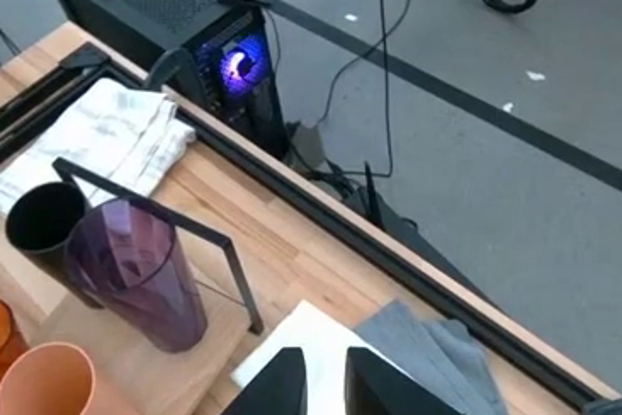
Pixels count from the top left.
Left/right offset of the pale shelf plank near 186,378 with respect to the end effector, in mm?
For the pale shelf plank near 186,378: 101 millimetres left.

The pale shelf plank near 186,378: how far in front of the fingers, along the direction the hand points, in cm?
It's 37.1 centimetres.

